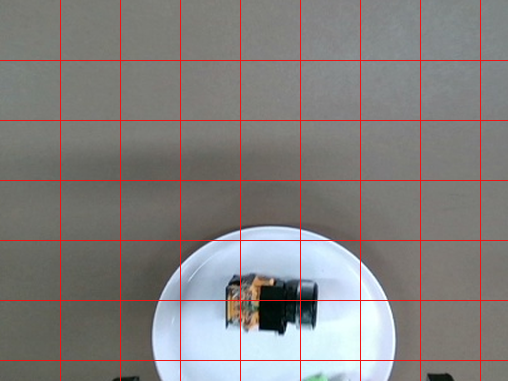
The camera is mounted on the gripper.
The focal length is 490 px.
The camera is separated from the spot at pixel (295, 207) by 36 cm.
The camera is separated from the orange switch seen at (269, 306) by 35 cm.
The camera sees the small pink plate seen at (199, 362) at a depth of 39 cm.
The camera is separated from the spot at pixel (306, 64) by 35 cm.
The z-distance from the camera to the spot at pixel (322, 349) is 38 cm.
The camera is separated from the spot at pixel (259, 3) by 34 cm.
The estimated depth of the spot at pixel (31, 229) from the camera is 39 cm.
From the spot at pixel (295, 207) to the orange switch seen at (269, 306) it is 8 cm.
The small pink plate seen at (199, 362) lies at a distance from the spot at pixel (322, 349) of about 10 cm.
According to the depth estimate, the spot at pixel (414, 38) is 33 cm from the camera.
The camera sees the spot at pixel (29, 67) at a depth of 37 cm.
